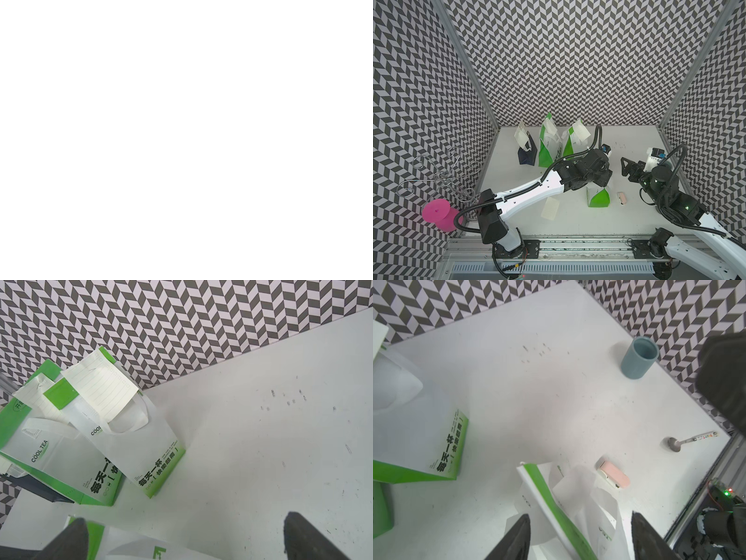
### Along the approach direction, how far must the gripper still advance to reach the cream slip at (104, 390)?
10.1 in

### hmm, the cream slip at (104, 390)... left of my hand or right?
Left

